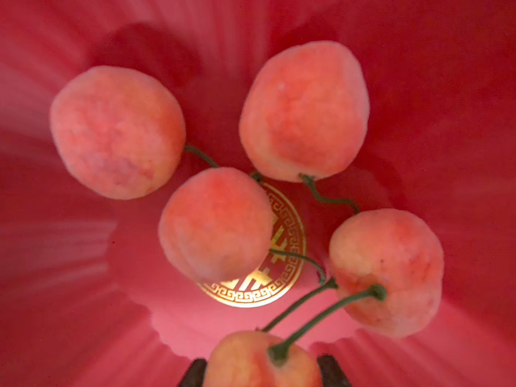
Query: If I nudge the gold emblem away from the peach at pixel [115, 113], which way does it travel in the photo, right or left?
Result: Right.
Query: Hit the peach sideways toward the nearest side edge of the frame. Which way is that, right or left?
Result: Left.
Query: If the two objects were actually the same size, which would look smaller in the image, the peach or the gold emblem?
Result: The gold emblem.
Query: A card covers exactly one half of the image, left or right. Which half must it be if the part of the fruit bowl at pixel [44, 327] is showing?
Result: Right.
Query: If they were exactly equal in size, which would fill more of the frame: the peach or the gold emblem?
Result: The peach.
